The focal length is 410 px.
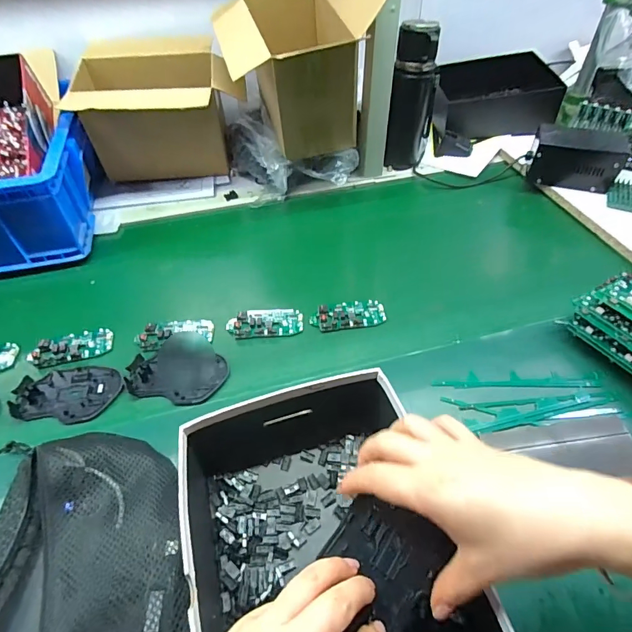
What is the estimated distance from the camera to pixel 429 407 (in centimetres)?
45.8

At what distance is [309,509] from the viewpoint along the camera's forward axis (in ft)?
1.258

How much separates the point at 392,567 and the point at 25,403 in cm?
43.4

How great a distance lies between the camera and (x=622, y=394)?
0.447 m

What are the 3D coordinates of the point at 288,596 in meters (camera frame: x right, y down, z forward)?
(-0.016, 0.160, 0.235)

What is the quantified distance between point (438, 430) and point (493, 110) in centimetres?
90.0

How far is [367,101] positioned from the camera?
2.240 ft

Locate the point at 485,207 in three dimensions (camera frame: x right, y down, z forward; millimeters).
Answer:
(303, -195, 729)

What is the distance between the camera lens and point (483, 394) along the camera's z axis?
0.461 metres

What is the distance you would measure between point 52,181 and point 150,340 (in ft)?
0.862

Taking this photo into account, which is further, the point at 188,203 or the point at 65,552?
the point at 188,203

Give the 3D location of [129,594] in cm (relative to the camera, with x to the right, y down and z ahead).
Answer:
(-14.3, 21.2, 31.4)

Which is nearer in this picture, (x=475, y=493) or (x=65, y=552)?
(x=475, y=493)

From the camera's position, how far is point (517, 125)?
86.7 cm

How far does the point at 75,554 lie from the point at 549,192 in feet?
2.704

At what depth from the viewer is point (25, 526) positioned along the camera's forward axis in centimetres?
33.8

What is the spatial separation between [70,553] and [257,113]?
2.450ft

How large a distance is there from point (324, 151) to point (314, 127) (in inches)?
1.79

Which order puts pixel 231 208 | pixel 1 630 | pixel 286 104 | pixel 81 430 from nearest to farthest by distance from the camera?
pixel 1 630 < pixel 81 430 < pixel 286 104 < pixel 231 208

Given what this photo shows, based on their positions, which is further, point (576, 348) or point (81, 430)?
point (576, 348)

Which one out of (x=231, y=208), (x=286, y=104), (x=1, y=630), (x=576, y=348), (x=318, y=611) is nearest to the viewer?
(x=318, y=611)

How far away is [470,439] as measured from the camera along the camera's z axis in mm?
281

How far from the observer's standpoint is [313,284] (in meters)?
0.771
